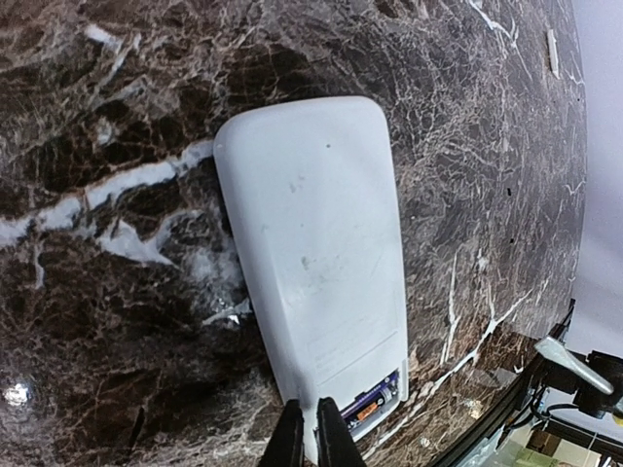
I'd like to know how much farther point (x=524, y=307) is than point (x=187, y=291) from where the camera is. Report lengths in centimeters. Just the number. 17.7
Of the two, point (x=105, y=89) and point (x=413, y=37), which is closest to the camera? point (x=105, y=89)
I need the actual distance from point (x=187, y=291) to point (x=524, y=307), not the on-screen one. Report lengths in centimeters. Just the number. 30.6
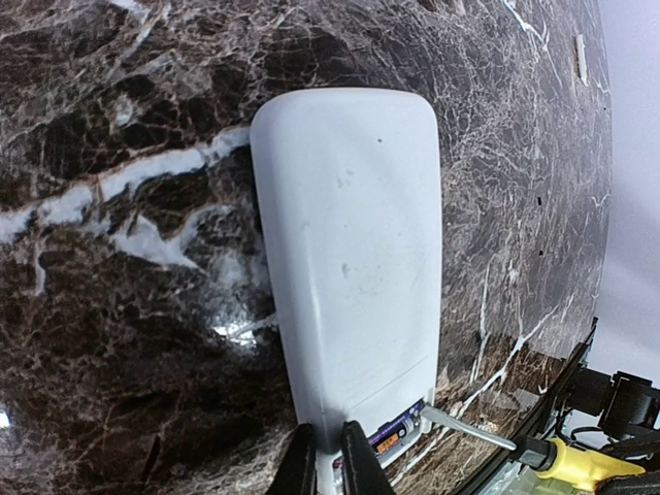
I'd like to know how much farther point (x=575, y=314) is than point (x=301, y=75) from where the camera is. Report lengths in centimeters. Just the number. 26.4
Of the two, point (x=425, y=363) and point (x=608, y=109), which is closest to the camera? point (x=425, y=363)
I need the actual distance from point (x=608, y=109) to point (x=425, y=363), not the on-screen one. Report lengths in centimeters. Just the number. 56.4
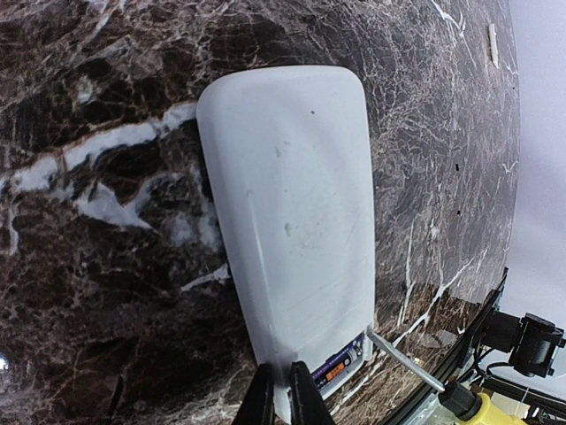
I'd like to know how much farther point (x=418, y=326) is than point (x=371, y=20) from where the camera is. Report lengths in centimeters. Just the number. 8.8
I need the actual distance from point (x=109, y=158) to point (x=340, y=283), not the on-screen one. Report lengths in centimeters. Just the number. 7.9
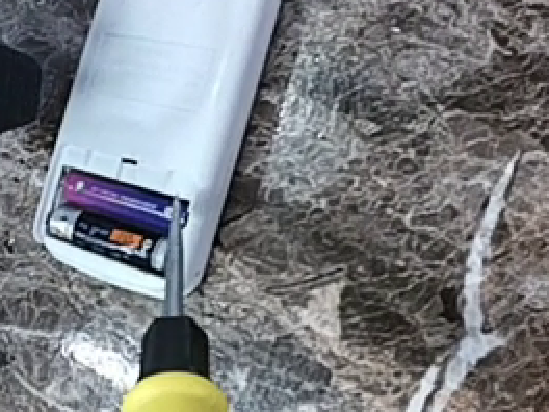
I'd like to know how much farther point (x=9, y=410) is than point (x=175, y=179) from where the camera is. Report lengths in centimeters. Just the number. 2.9
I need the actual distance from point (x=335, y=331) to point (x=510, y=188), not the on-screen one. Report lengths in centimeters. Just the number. 5.8
